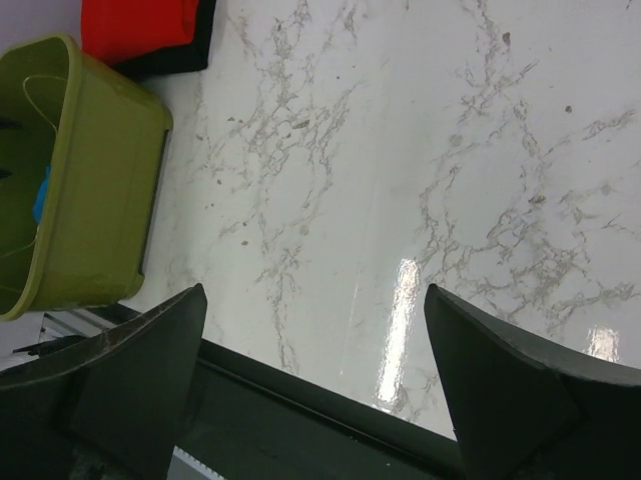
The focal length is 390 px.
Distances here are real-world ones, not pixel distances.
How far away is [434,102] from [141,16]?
1.470ft

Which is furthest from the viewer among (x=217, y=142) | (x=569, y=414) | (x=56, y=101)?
(x=56, y=101)

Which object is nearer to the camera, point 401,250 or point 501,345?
point 501,345

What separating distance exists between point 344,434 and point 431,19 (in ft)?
1.484

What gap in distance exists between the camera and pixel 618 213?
0.312m

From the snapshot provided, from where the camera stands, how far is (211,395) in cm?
50.8

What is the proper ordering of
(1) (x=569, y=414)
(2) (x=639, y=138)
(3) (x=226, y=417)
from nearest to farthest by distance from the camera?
(1) (x=569, y=414) → (2) (x=639, y=138) → (3) (x=226, y=417)

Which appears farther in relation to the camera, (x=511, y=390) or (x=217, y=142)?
(x=217, y=142)

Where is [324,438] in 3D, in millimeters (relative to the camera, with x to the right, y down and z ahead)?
(6, 213, 418)

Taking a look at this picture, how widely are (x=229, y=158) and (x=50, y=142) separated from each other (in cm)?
38.8

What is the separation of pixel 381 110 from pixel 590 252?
9.74 inches

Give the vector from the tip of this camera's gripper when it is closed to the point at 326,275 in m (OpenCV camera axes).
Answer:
(0.010, 0.019, 0.296)

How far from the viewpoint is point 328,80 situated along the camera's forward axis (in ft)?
1.566

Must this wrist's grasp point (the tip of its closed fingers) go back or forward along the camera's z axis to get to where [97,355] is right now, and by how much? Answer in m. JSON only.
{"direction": "back", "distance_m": 0.065}

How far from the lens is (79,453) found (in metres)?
0.072

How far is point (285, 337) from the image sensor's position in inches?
18.24

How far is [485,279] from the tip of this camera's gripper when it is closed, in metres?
0.260

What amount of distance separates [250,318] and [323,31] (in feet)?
1.228

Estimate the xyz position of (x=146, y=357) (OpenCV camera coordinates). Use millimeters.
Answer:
(-44, 30, 99)

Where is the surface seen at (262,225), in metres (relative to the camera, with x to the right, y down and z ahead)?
(-0.071, -0.020, 0.502)

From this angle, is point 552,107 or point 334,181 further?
point 334,181

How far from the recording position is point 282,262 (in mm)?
479

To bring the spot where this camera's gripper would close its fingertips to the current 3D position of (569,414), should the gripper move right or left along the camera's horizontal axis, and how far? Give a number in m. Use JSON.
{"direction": "right", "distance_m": 0.044}

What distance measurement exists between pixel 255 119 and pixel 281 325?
27.8 cm

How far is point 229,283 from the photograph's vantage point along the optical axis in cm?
52.0

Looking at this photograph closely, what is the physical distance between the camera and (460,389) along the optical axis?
11.5cm

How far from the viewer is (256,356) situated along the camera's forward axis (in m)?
0.482
